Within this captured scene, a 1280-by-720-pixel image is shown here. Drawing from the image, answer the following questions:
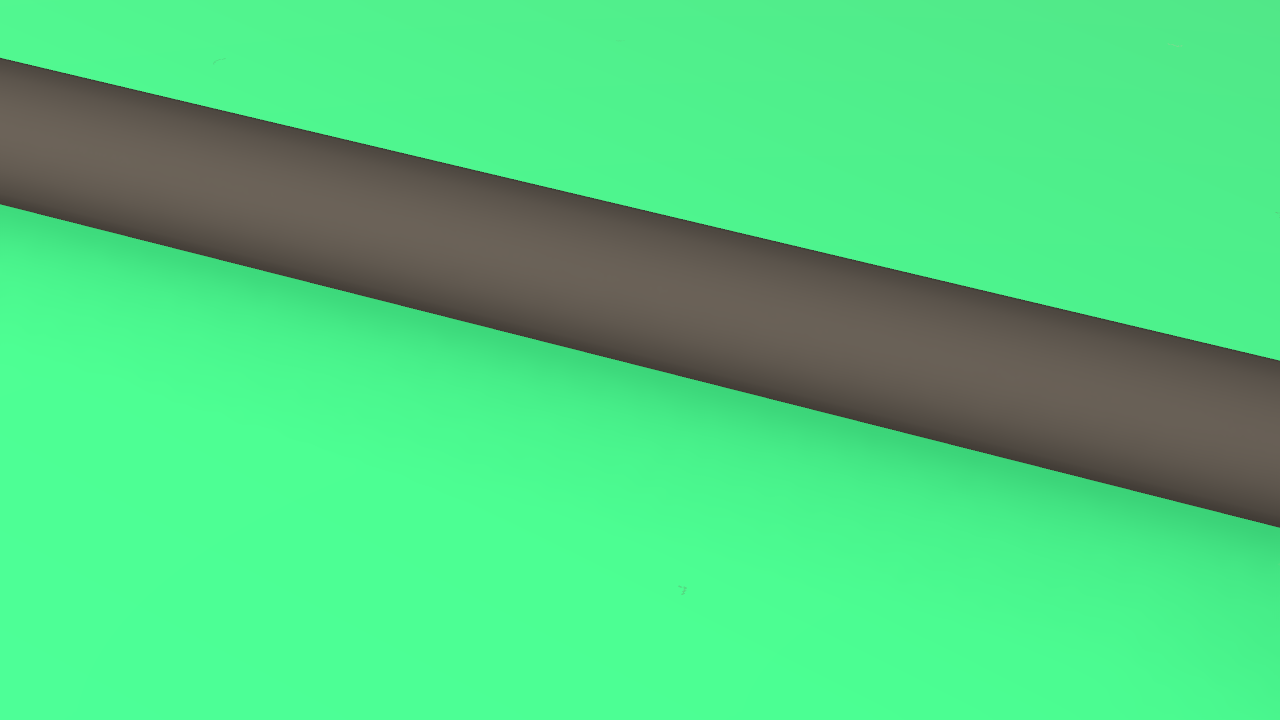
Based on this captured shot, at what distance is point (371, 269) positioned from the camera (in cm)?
54.3

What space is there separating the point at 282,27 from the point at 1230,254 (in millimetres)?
192

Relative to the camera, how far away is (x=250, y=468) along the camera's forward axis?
0.509 m

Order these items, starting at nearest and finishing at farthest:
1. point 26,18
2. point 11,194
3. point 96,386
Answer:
point 96,386 → point 11,194 → point 26,18

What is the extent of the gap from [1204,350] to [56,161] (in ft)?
0.640

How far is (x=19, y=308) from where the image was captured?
1.801 feet

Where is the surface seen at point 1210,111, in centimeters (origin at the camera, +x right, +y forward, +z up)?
(11.0, 63.8, 4.8)

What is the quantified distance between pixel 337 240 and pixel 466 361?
0.029 meters

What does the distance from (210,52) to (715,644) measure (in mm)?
214

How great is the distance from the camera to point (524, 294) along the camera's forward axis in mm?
533

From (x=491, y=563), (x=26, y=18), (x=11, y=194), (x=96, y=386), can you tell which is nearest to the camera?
(x=491, y=563)

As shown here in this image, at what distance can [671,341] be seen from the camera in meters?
0.525

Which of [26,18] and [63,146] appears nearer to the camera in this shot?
[63,146]

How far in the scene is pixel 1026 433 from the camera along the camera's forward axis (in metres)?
0.508

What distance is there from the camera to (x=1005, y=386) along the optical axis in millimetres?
506

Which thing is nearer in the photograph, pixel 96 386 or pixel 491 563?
pixel 491 563

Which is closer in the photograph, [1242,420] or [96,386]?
[1242,420]

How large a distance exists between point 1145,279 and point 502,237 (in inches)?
4.68

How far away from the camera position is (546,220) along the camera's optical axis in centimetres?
53.3

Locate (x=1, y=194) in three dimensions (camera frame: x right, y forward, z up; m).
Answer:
(-0.109, 0.568, 0.028)

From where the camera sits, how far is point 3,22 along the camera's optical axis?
2.121 ft

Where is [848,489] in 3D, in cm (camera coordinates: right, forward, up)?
(3.2, 51.3, -2.0)

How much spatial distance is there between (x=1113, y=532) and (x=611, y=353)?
0.087 m
